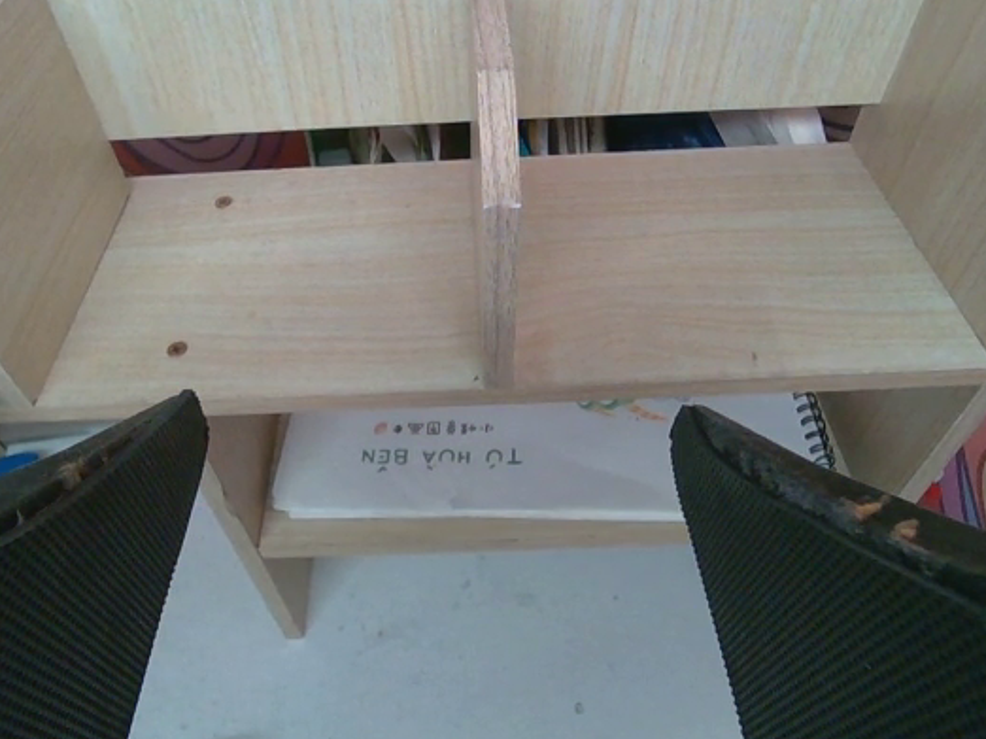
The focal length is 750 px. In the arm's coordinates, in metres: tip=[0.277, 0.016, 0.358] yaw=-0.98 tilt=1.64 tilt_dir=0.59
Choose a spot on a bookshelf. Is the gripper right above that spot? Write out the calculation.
Bookshelf: at (869, 273)
Where the gripper would land: (462, 630)
Gap right in the image ~ 0.172 m
Gap up in the image ~ 0.145 m
Image right, in the arm's axes = (cos(yaw), sin(yaw)) = (cos(-0.98), sin(-0.98)) = (0.557, -0.830)
Image up, in the arm's axes = (-sin(yaw), cos(yaw)) = (0.830, 0.557)
Move = gap right * image right + gap up * image up = 0.172 * (0.557, -0.830) + 0.145 * (0.830, 0.557) = (0.216, -0.062) m
Target = tip + move = (0.277, 0.016) + (0.216, -0.062) = (0.493, -0.046) m
Length of the move = sqrt(0.216**2 + (-0.062)**2) = 0.225 m
Lined up (within 0.02 m)? 0.225 >= 0.02, so no
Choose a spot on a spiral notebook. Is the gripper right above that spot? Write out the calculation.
Spiral notebook: at (550, 462)
Where the gripper would land: (462, 630)
Gap right in the image ~ 0.041 m
Gap up in the image ~ 0.128 m
Image right, in the arm's axes = (cos(yaw), sin(yaw)) = (cos(-0.98), sin(-0.98)) = (0.557, -0.830)
Image up, in the arm's axes = (-sin(yaw), cos(yaw)) = (0.830, 0.557)
Move = gap right * image right + gap up * image up = 0.041 * (0.557, -0.830) + 0.128 * (0.830, 0.557) = (0.129, 0.037) m
Target = tip + move = (0.277, 0.016) + (0.129, 0.037) = (0.406, 0.053) m
Length of the move = sqrt(0.129**2 + 0.037**2) = 0.134 m
Lined up (within 0.02 m)? 0.134 >= 0.02, so no
